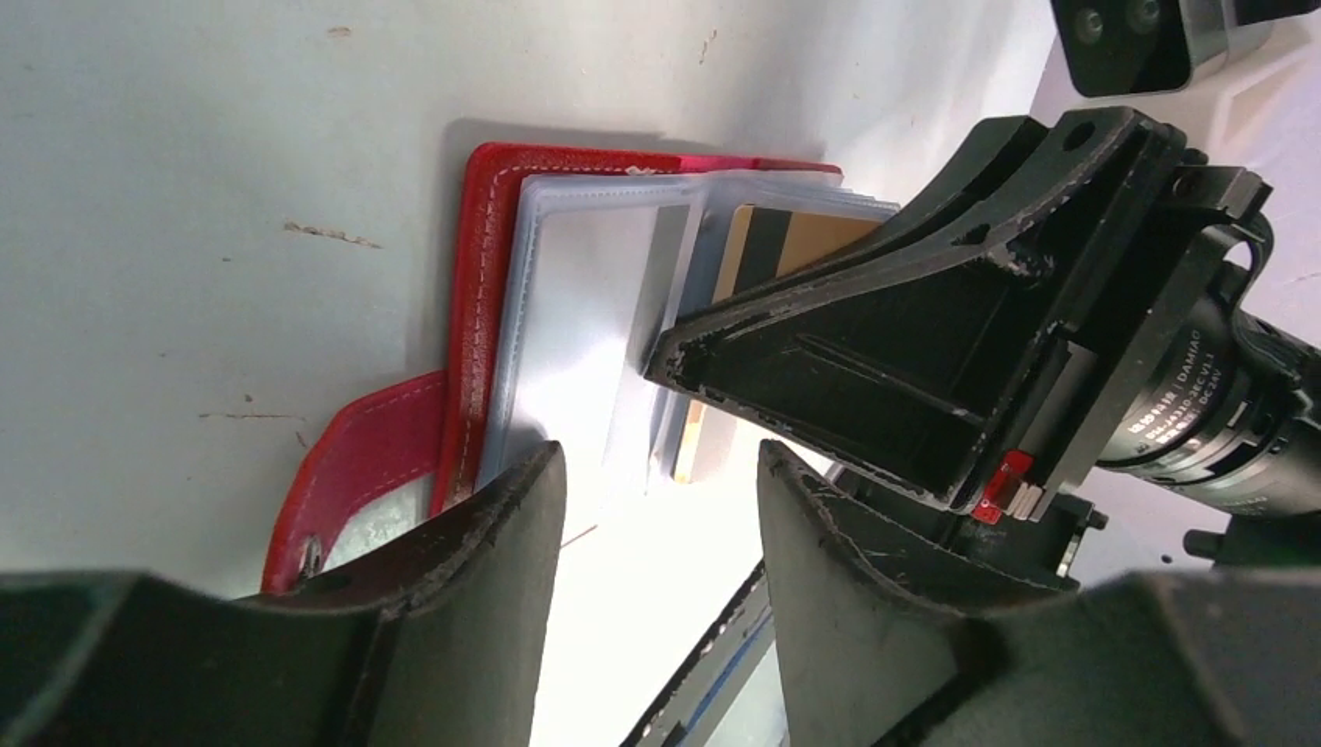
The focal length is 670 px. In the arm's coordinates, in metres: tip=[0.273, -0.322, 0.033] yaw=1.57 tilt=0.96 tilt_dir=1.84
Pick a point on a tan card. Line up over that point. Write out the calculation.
Tan card: pixel (799, 238)
Spot straight below the gripper: (583, 417)
Error right in the picture ≈ 0.070 m
Error up in the picture ≈ 0.024 m
Picture right, in the arm's axes = (cos(yaw), sin(yaw)) = (cos(1.57), sin(1.57)) = (0.001, 1.000)
Picture up, in the arm's axes = (-sin(yaw), cos(yaw)) = (-1.000, 0.001)
Move = error right * picture right + error up * picture up = 0.070 * (0.001, 1.000) + 0.024 * (-1.000, 0.001) = (-0.024, 0.070) m
Goal = tip + move = (0.273, -0.322) + (-0.024, 0.070) = (0.249, -0.252) m
Distance to move = sqrt((-0.024)^2 + 0.070^2) = 0.074 m
Lined up to begin with (within 0.02 m)? 0.074 >= 0.02, so no
